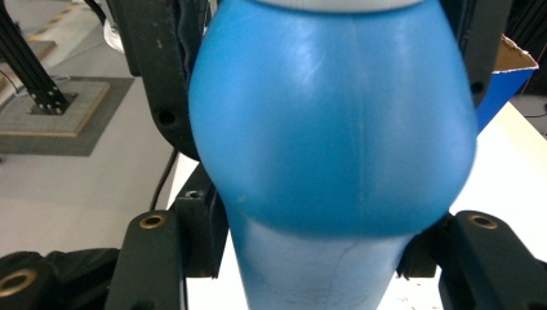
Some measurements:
The segment joining the bulge at (315, 257) and point (31, 237) has a length of 131.6 cm.
The segment joining point (45, 204) and point (45, 169) has a length of 18.9 cm.
The segment joining point (44, 249) and point (327, 260) has a length of 126.2 cm.
The segment joining point (525, 177) and point (93, 111) has a length of 165.2 cm.
The range from the camera to the bulge at (315, 257) is 6.3 cm.
From where the picture was taken, point (327, 260) is about 6.3 cm away.
Point (45, 169) sits 119.2 cm from the camera.
